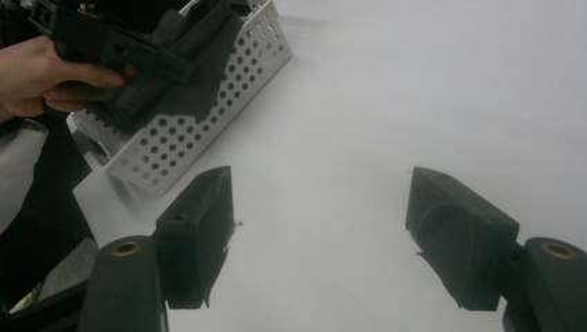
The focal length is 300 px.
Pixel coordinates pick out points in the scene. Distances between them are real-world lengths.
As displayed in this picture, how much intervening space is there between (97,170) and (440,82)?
1.194 ft

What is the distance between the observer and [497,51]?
29.1 centimetres

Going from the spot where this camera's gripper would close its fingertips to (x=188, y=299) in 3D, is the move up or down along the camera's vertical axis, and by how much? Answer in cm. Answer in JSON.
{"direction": "down", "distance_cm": 2.5}

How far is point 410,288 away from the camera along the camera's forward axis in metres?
0.213

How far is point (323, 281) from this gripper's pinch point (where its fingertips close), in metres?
0.156

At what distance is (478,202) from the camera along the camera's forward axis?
0.074 meters

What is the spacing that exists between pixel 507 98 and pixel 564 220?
0.373 ft

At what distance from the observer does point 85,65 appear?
0.907 ft

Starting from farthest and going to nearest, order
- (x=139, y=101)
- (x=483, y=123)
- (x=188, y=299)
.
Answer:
(x=139, y=101) > (x=483, y=123) > (x=188, y=299)

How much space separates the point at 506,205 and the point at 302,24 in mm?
376

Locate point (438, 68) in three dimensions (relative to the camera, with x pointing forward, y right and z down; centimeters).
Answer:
(30.9, 15.0, -10.1)

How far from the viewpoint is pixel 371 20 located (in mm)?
400

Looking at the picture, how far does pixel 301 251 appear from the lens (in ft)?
0.865

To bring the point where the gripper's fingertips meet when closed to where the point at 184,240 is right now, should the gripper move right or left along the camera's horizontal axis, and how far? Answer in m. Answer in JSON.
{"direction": "left", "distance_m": 0.033}

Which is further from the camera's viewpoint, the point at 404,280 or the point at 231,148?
the point at 231,148

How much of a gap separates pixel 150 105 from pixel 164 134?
37 mm

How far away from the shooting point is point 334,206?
0.898 feet

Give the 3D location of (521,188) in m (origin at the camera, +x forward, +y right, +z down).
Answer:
(0.218, 0.167, 0.017)

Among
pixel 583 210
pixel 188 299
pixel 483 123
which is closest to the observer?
pixel 188 299

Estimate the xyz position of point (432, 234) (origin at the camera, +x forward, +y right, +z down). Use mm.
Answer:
(84, 39, 19)

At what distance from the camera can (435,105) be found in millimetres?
287

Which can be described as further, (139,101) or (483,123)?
(139,101)

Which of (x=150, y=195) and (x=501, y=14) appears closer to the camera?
(x=501, y=14)

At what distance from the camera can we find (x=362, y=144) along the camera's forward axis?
298 millimetres

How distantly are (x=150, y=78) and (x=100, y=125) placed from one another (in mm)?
209

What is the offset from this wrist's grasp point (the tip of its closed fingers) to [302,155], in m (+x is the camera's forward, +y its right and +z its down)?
(0.209, 0.001, -0.017)

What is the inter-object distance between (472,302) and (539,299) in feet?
0.065
